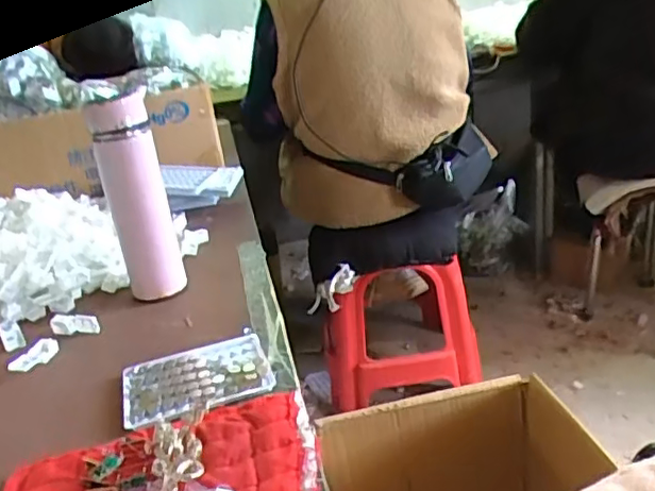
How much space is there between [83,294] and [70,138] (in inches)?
13.83

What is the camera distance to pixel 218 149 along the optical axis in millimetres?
1122

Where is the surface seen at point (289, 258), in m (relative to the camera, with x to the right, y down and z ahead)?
(-0.152, 0.054, 2.555)

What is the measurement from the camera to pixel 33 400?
599 mm

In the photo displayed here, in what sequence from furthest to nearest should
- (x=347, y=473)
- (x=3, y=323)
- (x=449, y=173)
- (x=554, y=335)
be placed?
1. (x=554, y=335)
2. (x=449, y=173)
3. (x=347, y=473)
4. (x=3, y=323)

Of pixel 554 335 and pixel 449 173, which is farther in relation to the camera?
pixel 554 335

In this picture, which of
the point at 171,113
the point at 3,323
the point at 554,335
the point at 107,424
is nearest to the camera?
the point at 107,424

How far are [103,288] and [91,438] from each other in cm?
27.9

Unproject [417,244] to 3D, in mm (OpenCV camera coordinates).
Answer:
(190, -1, 1340)

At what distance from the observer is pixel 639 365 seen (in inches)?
63.91

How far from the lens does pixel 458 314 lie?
59.53 inches

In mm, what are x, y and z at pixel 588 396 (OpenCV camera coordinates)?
(635, 369, 1540)

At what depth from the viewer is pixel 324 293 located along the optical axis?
4.529 ft

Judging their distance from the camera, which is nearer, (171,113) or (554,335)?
(171,113)

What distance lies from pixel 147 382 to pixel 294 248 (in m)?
1.962

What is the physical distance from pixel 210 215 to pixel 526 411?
21.39 inches

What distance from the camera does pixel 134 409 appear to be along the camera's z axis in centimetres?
54.2

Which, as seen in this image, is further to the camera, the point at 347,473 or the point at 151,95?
the point at 151,95

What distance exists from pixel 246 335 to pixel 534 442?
50.3 cm

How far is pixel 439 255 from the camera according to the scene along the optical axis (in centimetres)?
136.9

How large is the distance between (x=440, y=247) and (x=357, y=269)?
189 mm

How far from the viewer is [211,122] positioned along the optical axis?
43.05 inches

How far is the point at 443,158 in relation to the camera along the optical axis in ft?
4.131
